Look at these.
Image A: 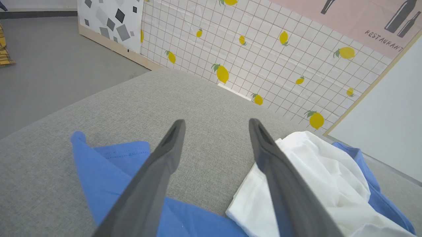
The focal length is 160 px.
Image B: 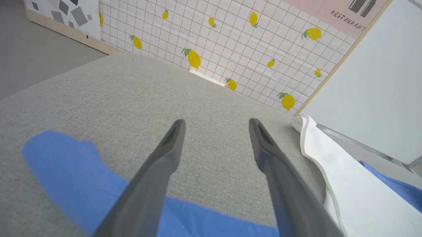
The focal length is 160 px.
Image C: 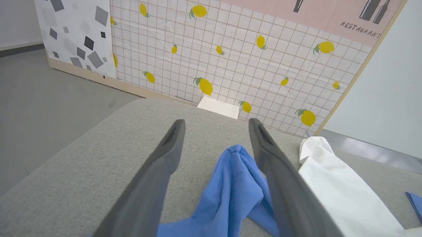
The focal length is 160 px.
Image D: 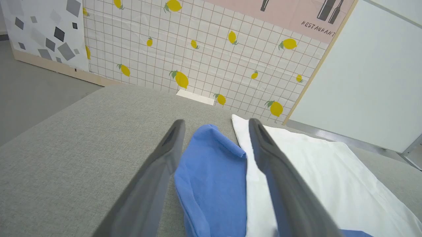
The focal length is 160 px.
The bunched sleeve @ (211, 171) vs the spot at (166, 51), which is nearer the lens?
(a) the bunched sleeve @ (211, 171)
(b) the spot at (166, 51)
a
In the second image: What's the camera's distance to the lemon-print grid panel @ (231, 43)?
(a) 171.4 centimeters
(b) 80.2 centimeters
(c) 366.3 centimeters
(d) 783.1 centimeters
b
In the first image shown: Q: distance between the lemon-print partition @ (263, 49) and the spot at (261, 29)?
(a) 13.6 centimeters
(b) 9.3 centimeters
b
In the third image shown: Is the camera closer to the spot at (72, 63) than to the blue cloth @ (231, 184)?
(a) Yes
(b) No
b
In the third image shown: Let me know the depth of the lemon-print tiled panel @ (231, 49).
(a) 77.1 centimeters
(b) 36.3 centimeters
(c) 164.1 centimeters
a
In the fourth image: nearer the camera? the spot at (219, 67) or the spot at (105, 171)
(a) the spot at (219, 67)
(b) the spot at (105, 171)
b
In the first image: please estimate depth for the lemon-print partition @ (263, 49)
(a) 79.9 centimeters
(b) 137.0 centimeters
a
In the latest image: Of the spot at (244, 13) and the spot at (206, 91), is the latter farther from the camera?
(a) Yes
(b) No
a
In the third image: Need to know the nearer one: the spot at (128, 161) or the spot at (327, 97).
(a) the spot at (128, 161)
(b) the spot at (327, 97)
a
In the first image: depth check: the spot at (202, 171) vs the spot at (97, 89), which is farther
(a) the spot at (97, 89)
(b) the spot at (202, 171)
a
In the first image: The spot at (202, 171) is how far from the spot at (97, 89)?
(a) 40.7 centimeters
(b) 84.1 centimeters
b
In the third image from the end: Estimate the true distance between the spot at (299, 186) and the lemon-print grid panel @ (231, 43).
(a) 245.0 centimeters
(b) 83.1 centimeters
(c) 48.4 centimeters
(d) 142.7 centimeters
b
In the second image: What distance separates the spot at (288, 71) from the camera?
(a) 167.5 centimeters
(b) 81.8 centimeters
b
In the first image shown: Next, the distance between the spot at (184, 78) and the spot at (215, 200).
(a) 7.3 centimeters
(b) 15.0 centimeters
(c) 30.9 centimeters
c
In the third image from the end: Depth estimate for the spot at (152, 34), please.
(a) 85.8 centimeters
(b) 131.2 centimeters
a
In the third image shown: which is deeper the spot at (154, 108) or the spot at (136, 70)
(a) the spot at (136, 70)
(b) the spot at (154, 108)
a
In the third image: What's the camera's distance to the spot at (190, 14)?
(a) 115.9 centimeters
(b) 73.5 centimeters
b
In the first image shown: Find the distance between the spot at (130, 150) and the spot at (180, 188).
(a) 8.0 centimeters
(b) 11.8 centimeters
a
